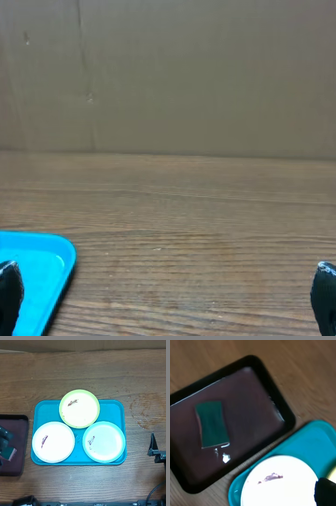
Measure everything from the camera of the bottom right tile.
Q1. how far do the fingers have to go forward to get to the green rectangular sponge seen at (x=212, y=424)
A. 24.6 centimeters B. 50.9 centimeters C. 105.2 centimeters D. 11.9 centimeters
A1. A. 24.6 centimeters

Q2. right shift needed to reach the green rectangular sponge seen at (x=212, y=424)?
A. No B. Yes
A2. A. No

